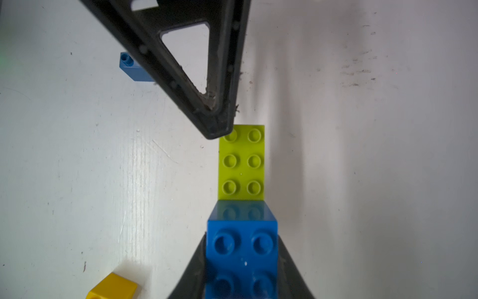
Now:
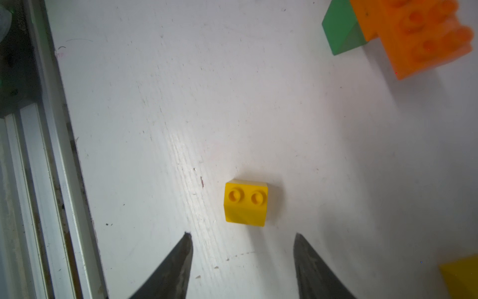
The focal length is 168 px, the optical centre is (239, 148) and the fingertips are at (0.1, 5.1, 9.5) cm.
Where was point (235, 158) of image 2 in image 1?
[121, 254]
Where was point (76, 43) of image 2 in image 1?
[14, 94]
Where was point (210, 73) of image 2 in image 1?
[126, 174]
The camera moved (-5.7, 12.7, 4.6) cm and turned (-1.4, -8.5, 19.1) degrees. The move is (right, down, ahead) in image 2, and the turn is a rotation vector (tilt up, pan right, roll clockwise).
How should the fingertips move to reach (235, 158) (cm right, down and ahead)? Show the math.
In image 1: (121, 254)
Lens distortion: small
Corrected for the turn = (121, 254) rotated by (1.4, 8.5, -19.1) degrees = (192, 267)
Disparity in y = 267 - 158 = 109 px
Pixels from centre = 267 - 148 = 119 px
Depth = (focal length × move down - pixels from centre × move ahead) / disparity = (168 × 12.7 - 119 × 4.6) / 109 = (2133.6 - 547.4) / 109 = 1586.2 / 109 = 14.6 cm
Right of the camera ≈ -0.3 cm
Down from the camera ≈ 0.7 cm
Offset = (right, down, depth) - fingertips = (-0.3, 0.7, 14.6) - (0.1, 5.1, 9.5) = (-0.4, -4.4, 5.1) cm
Between the fingers? no
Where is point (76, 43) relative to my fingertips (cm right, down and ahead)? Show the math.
In image 1: (14, 94)
Lens distortion: small
Corrected for the turn = (14, 94) rotated by (1.4, 8.5, -19.1) degrees = (67, 160)
Disparity in y = 160 - 43 = 117 px
Pixels from centre = 160 - 148 = 12 px
Depth = (focal length × move down - pixels from centre × move ahead) / disparity = (168 × 12.7 - 12 × 4.6) / 117 = (2133.6 - 55.2) / 117 = 2078.4 / 117 = 17.8 cm
Right of the camera ≈ -17.4 cm
Down from the camera ≈ -10.5 cm
Offset = (right, down, depth) - fingertips = (-17.4, -10.5, 17.8) - (0.1, 5.1, 9.5) = (-17.5, -15.6, 8.3) cm
Between the fingers? no
